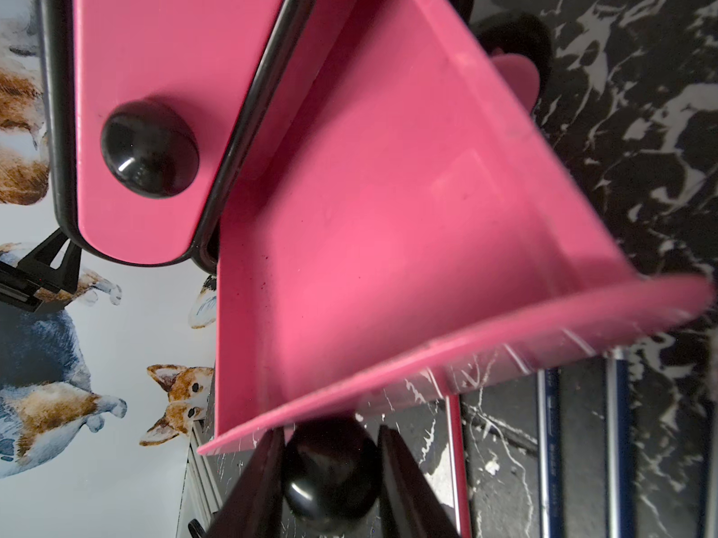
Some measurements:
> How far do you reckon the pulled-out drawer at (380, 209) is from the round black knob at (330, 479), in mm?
About 84 mm
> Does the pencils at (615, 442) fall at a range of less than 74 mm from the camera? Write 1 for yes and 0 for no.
0
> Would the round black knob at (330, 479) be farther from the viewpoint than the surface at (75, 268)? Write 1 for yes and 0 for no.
0
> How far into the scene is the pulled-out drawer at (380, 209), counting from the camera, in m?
About 0.118 m
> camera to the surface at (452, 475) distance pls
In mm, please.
About 158 mm
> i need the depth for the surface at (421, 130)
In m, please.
About 0.109 m
